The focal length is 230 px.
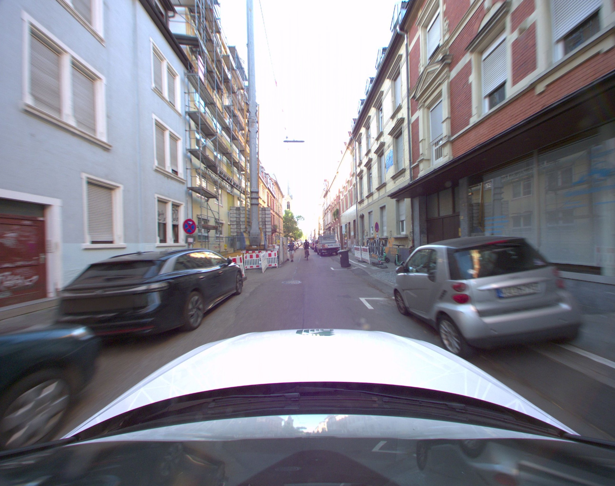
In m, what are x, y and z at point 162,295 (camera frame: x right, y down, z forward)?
(-2.42, 0.86, 3.72)

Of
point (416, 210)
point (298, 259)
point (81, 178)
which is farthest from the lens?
point (298, 259)

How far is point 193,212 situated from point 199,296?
10.5 metres

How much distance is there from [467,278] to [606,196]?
3825 mm

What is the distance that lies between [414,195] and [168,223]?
11647mm

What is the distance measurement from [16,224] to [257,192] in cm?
1186

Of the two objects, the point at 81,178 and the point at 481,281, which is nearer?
the point at 481,281

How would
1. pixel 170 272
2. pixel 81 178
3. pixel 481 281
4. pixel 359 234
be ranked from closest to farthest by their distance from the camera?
pixel 481 281 → pixel 170 272 → pixel 81 178 → pixel 359 234

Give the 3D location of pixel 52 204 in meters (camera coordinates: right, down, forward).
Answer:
(-6.83, -0.97, 6.06)

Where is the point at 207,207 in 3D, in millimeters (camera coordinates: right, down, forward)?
(-6758, -2197, 14908)

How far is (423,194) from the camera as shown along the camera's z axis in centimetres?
1057

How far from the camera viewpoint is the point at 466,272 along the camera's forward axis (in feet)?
9.84

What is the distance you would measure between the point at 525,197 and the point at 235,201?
20476mm

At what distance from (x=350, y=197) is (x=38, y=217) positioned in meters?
24.6

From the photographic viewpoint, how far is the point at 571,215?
5.10 m

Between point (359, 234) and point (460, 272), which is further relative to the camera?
point (359, 234)

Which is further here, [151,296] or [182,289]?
[182,289]

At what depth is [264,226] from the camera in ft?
62.4

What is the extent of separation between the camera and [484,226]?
7.58 m

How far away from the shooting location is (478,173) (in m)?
7.29

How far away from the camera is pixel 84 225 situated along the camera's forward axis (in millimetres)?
6861

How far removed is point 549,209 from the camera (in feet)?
18.3

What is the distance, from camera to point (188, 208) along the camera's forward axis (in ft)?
41.4
